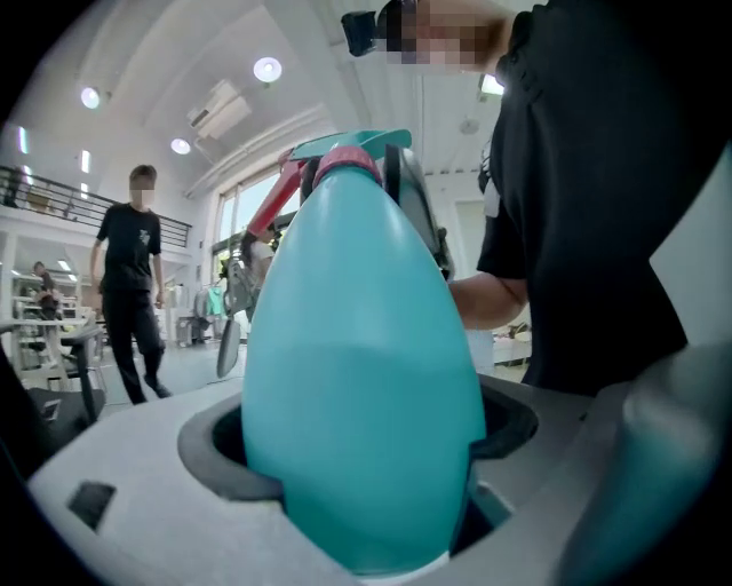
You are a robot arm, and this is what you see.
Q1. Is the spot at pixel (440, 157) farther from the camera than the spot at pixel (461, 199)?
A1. No.

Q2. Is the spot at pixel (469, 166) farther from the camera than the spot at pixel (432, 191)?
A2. No.

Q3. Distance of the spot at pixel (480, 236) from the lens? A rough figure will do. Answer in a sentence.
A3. The camera depth at the spot at pixel (480, 236) is 7 ft.

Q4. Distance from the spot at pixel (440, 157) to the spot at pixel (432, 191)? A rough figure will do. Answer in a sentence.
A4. A straight line from the spot at pixel (432, 191) to the spot at pixel (440, 157) would be 2 ft long.

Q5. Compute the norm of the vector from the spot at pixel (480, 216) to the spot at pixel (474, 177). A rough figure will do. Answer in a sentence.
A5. distance from the spot at pixel (480, 216) to the spot at pixel (474, 177) is roughly 2 ft

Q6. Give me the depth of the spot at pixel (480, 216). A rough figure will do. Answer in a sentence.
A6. Along the camera's viewing axis, the spot at pixel (480, 216) is 7 ft out.

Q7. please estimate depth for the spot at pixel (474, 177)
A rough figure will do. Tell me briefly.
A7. The spot at pixel (474, 177) sits 7 ft from the camera.

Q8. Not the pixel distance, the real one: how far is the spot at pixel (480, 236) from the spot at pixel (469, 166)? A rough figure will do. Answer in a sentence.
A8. The vector from the spot at pixel (480, 236) to the spot at pixel (469, 166) has a length of 3 ft.

